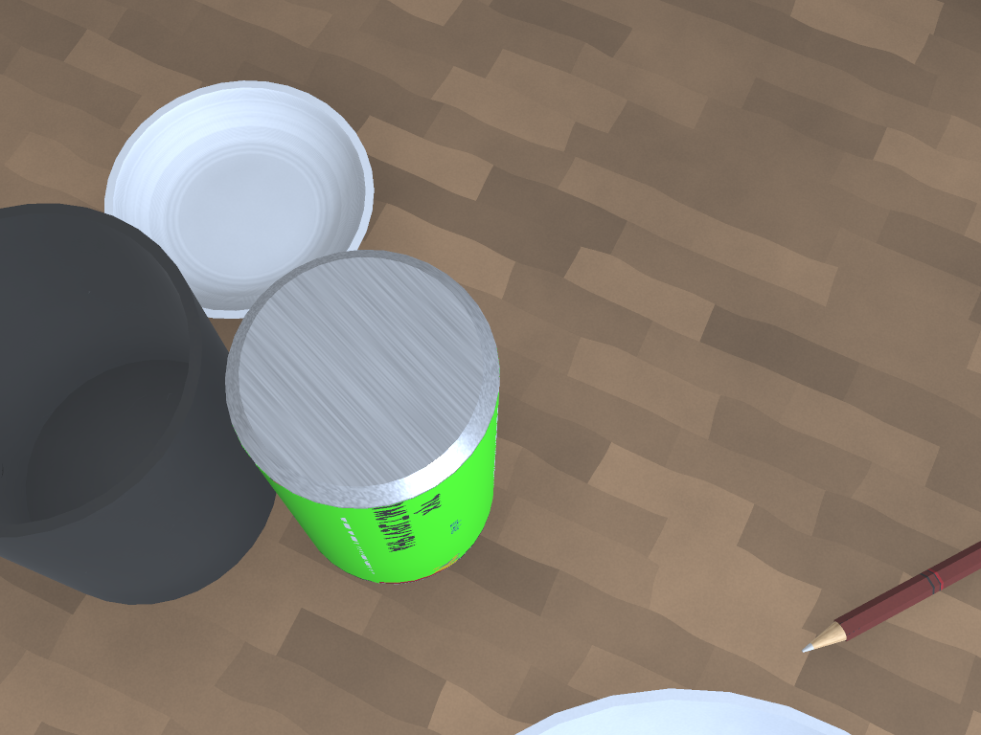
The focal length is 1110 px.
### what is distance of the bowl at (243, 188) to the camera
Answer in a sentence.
I'd say 412mm.

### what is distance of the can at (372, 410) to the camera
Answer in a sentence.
I'd say 260mm.

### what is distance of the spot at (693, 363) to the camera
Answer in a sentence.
I'd say 395mm.

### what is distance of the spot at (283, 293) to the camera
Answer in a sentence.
I'd say 269mm.

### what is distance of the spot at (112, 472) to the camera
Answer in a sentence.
I'd say 375mm.

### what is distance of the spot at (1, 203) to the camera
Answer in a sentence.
I'd say 413mm.

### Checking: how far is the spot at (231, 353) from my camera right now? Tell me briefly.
Estimated at 267mm.

